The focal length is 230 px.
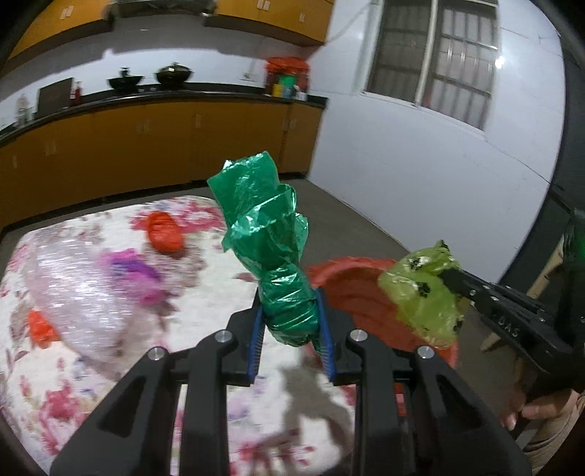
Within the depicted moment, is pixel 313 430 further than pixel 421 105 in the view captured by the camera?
No

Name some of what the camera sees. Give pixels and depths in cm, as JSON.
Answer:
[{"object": "crumpled red bag", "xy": [165, 234], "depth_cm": 32.4}, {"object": "purple scrap", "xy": [127, 265], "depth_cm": 21.2}, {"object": "dark green plastic bag", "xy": [271, 253], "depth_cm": 9.8}]

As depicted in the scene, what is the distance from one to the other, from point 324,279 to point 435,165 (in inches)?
51.70

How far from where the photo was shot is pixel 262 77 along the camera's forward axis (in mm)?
1850

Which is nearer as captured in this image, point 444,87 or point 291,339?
point 291,339

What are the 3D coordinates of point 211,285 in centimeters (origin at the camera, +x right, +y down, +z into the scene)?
(-11.3, 6.6, 30.3)

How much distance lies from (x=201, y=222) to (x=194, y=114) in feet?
4.324

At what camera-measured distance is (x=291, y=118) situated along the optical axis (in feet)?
5.711

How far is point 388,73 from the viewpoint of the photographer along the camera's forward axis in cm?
141.3

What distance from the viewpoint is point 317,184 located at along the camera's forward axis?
2157 mm

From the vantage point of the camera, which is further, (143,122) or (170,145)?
(170,145)

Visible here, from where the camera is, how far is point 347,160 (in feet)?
5.852

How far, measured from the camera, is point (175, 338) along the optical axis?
222mm

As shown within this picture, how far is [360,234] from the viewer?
5.004 feet

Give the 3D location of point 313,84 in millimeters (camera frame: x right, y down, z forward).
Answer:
(224, -1568, 1881)

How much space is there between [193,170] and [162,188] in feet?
0.976

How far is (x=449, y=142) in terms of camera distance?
1048 millimetres

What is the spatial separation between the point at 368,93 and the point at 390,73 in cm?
32.5
